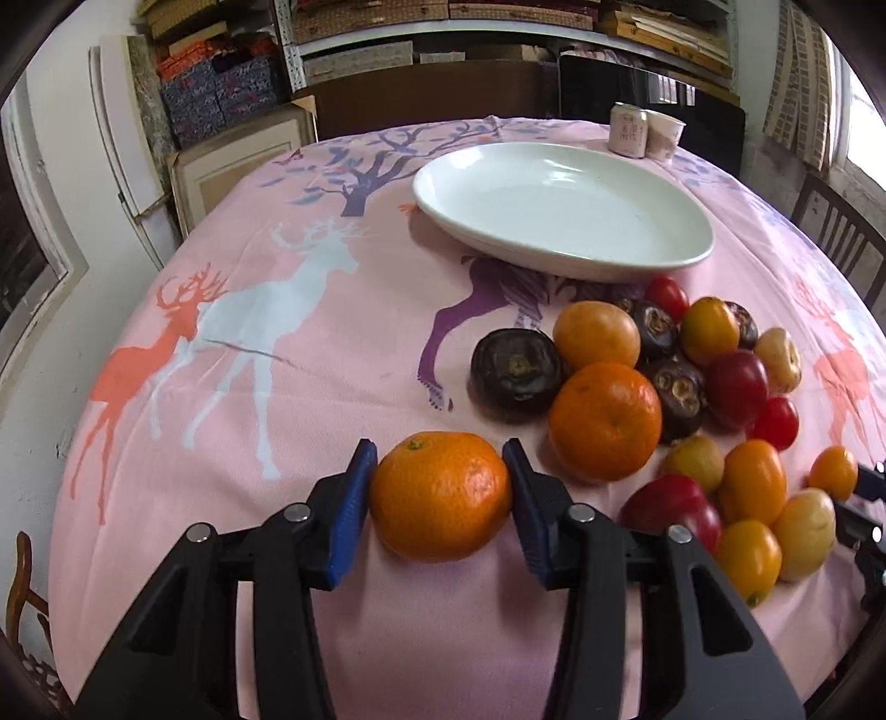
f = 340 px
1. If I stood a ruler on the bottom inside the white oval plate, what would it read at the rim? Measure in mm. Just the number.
30
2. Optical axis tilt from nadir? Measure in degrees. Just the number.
40
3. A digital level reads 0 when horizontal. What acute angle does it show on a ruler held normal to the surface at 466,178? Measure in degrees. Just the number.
61
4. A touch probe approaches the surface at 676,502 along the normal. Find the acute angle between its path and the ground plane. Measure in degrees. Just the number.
74
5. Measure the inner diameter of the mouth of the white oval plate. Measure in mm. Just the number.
245
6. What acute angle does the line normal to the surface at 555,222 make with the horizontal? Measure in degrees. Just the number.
89
